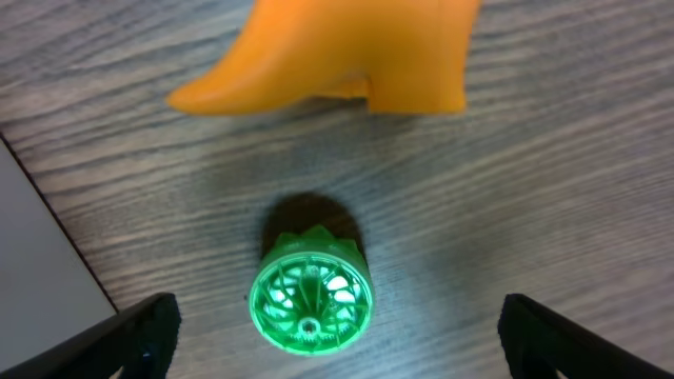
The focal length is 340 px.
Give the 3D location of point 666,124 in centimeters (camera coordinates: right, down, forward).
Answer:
(13.7, -2.6, 14.0)

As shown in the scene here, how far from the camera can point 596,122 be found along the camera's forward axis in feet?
0.46

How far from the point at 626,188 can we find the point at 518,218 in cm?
4.8

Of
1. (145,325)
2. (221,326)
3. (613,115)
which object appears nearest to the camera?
(145,325)

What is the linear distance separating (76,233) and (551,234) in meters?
0.21

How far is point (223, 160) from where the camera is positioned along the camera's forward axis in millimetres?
142

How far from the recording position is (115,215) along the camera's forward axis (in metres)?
0.15

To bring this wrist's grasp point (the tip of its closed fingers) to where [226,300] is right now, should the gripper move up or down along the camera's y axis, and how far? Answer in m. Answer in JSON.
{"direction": "down", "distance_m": 0.019}

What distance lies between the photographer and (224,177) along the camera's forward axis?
14.4cm

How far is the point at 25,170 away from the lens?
0.468 ft

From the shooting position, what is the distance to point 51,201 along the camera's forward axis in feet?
0.48

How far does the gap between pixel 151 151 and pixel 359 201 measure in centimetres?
9.0

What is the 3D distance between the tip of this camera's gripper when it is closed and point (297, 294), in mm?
42

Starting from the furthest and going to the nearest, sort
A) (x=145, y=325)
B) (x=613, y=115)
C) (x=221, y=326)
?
(x=221, y=326) > (x=613, y=115) > (x=145, y=325)

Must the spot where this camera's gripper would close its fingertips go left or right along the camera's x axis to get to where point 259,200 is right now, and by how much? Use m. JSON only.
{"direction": "left", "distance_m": 0.032}

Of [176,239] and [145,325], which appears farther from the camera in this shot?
[176,239]

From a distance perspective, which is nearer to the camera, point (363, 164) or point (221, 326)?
point (363, 164)

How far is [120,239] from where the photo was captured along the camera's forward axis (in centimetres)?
15.3

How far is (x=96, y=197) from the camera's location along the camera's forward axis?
0.15 metres

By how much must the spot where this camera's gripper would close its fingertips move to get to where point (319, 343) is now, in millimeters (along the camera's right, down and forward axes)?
(-6, 29, 45)

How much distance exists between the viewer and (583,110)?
138 millimetres

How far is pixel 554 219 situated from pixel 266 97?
0.14 m

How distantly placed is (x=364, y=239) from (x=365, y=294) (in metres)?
0.03

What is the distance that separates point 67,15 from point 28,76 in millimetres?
29

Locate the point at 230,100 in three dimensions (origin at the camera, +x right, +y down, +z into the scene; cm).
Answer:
(-2.5, -2.1, 8.1)

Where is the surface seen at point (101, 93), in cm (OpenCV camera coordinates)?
(-9.2, -3.7, 13.3)

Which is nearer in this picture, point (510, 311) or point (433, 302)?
point (510, 311)
